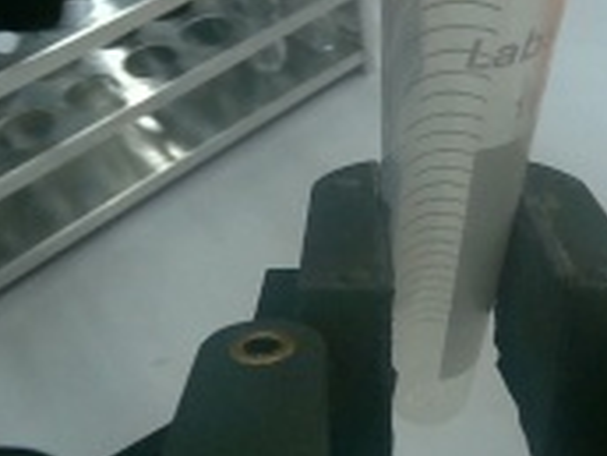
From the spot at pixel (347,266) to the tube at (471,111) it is 2 cm.
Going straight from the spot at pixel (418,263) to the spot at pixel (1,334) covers 19 cm.
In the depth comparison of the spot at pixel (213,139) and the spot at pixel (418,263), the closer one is the spot at pixel (418,263).
